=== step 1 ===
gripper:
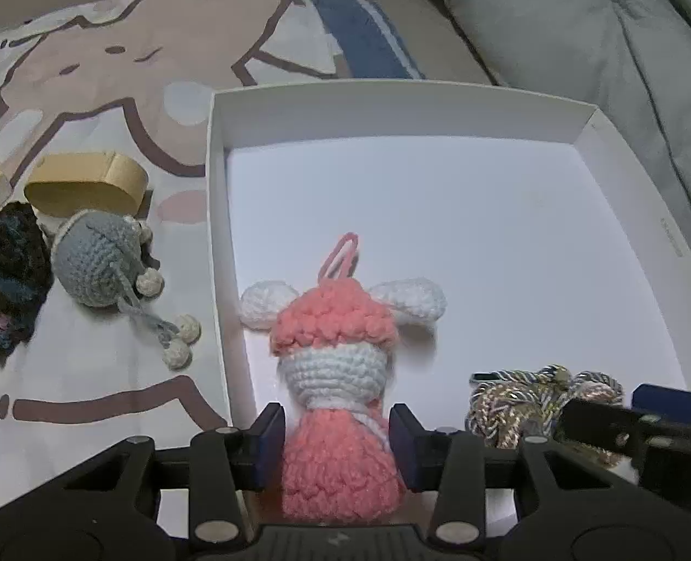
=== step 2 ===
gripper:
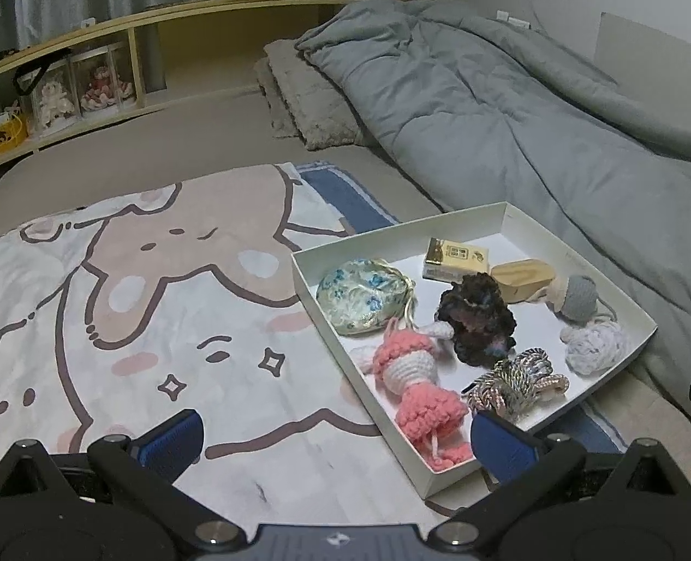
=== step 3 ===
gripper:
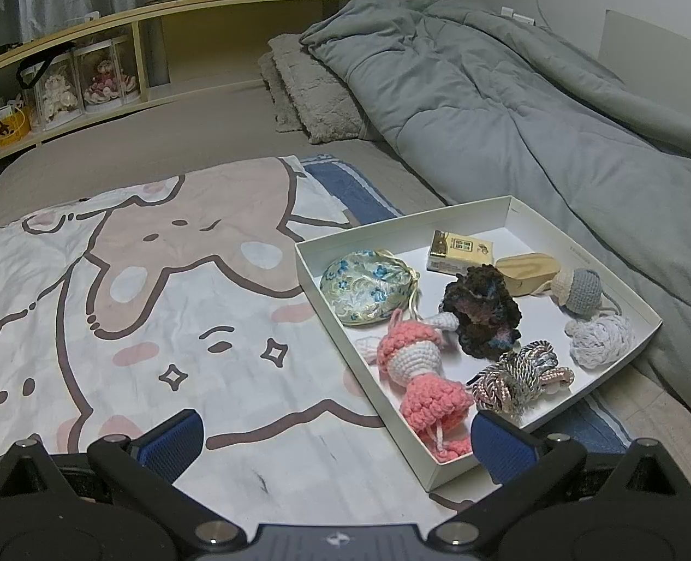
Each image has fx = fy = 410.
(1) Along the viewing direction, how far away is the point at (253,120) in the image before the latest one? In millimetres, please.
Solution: 934 mm
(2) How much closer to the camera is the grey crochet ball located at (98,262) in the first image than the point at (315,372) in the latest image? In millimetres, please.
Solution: 178 mm
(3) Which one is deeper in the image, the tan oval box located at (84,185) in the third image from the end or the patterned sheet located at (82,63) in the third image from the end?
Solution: the patterned sheet
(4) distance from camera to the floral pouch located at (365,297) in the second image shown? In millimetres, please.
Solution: 391 mm
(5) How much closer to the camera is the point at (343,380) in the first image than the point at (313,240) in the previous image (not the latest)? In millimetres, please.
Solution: 362 mm
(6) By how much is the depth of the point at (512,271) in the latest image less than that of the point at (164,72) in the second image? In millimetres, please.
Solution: 714 mm
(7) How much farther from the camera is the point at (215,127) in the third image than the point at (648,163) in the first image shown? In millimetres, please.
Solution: 604 mm
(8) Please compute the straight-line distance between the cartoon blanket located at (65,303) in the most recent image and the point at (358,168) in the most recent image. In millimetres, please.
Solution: 528 mm
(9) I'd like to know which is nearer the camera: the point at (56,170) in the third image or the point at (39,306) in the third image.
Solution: the point at (39,306) in the third image
